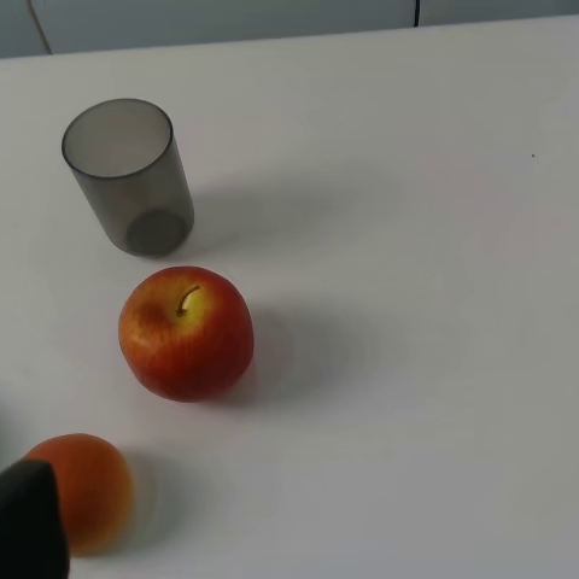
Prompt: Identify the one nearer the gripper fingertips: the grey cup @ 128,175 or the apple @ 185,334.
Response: the apple

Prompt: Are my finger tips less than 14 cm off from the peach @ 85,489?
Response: no

